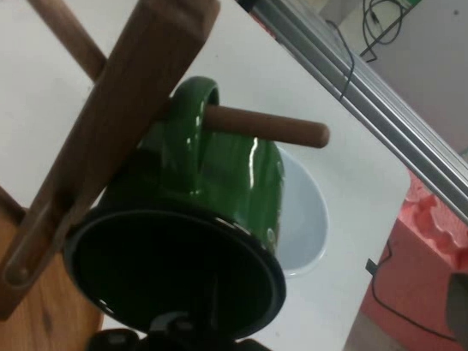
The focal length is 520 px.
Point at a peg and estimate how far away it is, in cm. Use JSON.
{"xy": [267, 125], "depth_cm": 18.5}
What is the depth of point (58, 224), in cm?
22.4
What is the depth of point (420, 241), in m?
1.133
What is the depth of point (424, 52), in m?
1.015
